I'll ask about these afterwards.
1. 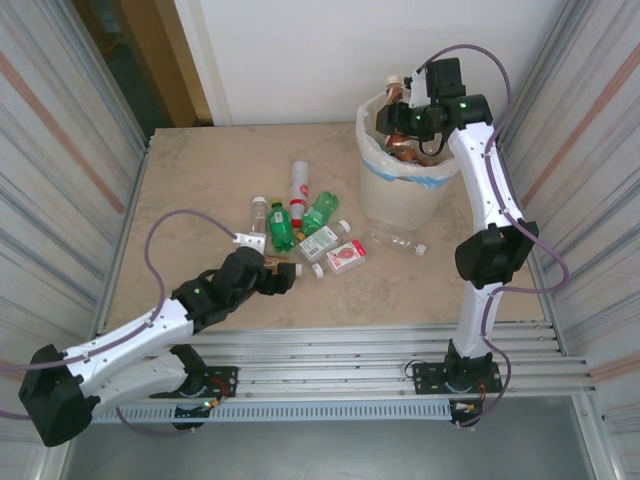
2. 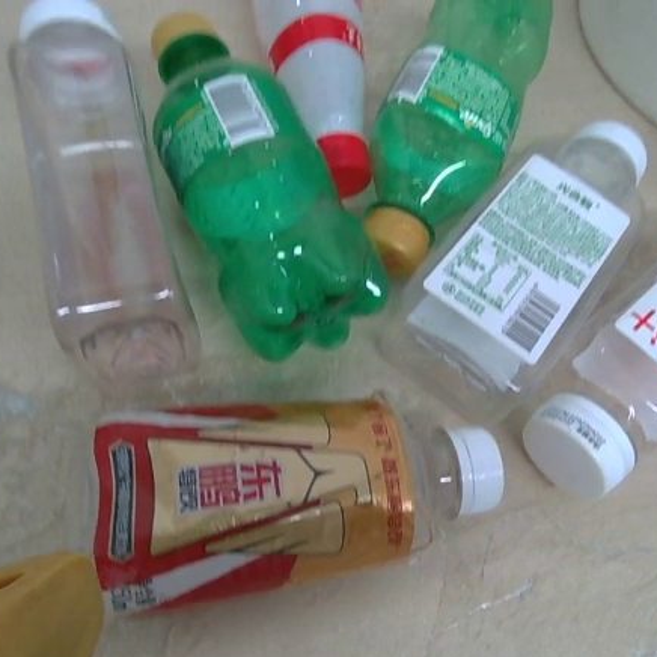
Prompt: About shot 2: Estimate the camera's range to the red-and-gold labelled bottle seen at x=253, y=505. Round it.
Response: Roughly 16 cm

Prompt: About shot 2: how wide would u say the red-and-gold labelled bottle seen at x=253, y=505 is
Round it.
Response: Roughly 5 cm

